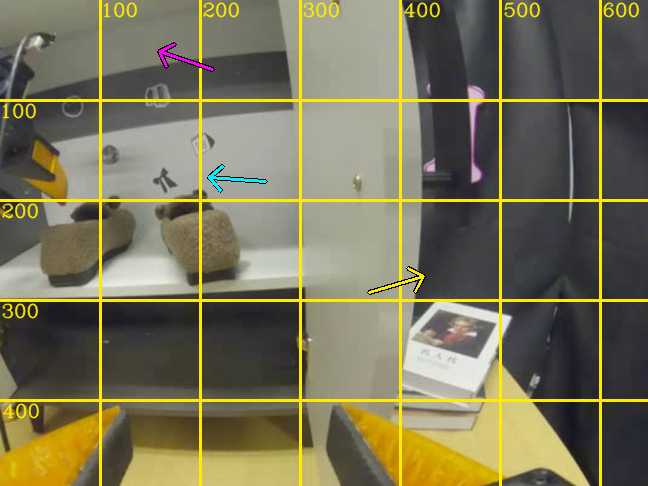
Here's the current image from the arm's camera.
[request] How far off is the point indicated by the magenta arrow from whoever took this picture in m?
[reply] About 0.554 m.
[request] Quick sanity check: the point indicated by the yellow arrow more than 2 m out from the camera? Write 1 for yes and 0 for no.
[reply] 0
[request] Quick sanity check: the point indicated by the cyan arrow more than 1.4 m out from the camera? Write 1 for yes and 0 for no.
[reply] 0
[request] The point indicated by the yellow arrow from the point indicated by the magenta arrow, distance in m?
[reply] About 0.855 m.
